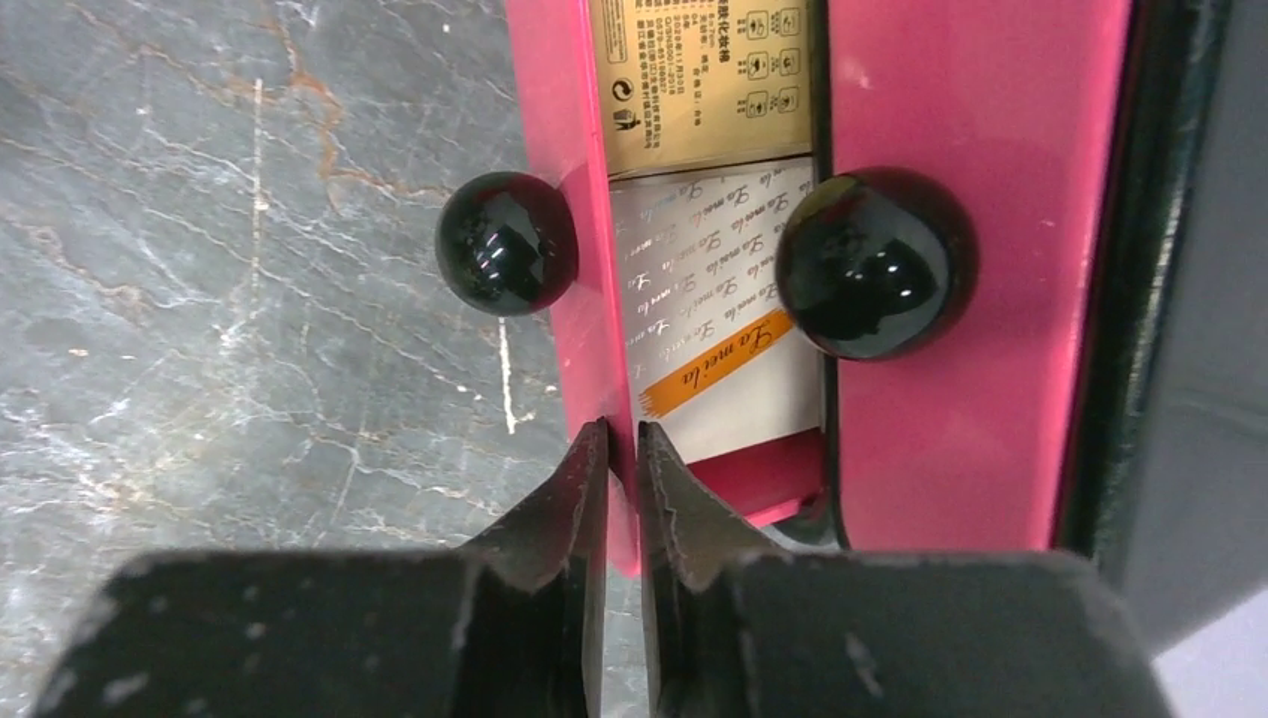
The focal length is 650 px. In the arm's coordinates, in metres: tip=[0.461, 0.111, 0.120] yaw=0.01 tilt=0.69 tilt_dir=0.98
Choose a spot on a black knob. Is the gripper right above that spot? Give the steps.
Black knob: at (504, 231)
Where the gripper would land: (505, 322)
Error right in the picture ≈ -0.024 m
Error up in the picture ≈ 0.047 m
Picture right, in the arm's axes = (cos(yaw), sin(yaw)) = (cos(0.01), sin(0.01)) = (1.000, 0.010)
Picture up, in the arm's axes = (-sin(yaw), cos(yaw)) = (-0.010, 1.000)
Move = error right * picture right + error up * picture up = -0.024 * (1.000, 0.010) + 0.047 * (-0.010, 1.000) = (-0.024, 0.047) m
New position = tip + move = (0.461, 0.111) + (-0.024, 0.047) = (0.437, 0.158) m
Length of the move = sqrt((-0.024)^2 + 0.047^2) = 0.053 m
Lined up (within 0.02 m)? 0.053 >= 0.02, so no
